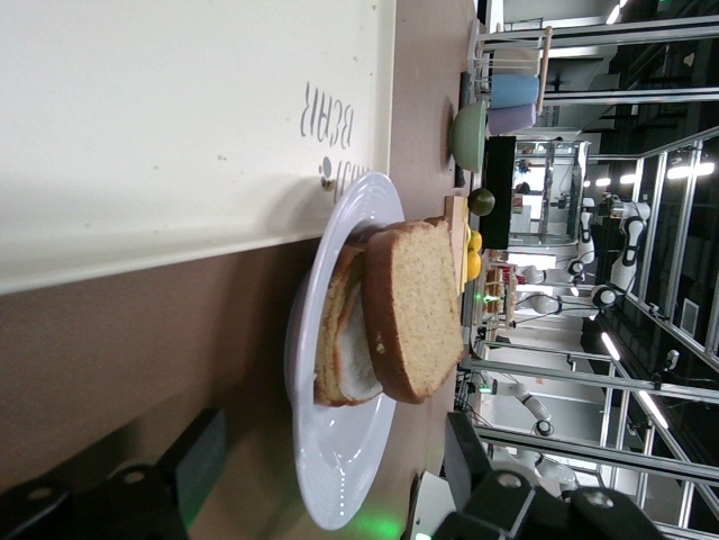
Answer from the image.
- deeper of pixel (256, 128) and pixel (603, 26): pixel (603, 26)
- camera range to pixel (99, 262): 12 cm
- Euclidean pixel (431, 60)–pixel (99, 262): 58 cm
- camera range to pixel (46, 421): 11 cm
